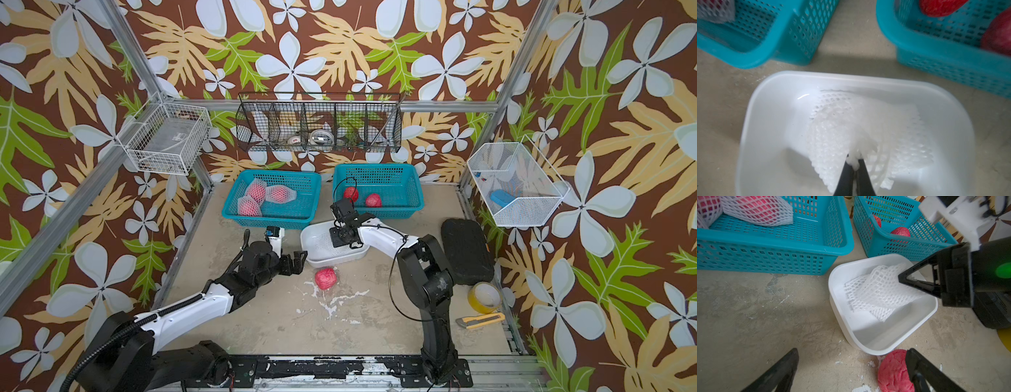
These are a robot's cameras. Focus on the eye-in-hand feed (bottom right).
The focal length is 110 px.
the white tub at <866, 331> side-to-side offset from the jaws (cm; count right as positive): 2.9
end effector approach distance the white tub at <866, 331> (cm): 11.2
